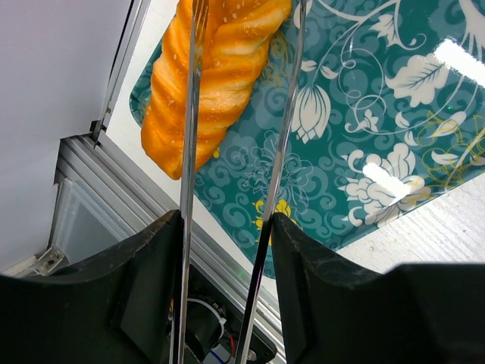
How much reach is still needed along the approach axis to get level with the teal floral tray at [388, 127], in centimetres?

10.3 cm.

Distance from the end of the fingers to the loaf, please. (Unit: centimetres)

16.6 cm.

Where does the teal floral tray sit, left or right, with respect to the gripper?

Right.

